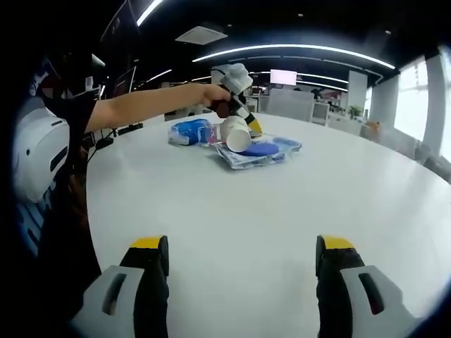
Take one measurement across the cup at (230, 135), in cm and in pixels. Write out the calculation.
Real size ~ 6.0 cm
Edges: (221, 138), (247, 130)
Size in the image = sqrt((247 - 221)**2 + (138 - 130)**2) = 27 px
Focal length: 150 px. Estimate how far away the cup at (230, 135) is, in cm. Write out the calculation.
Depth = focal length * real size / size in the image = 150 * 6.0 / 27 = 33.3 cm
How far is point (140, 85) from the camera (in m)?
4.45
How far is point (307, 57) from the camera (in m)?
3.49
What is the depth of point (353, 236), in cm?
14.0
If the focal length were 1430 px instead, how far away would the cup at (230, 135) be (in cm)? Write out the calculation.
Depth = focal length * real size / size in the image = 1430 * 6.0 / 27 = 317.8 cm
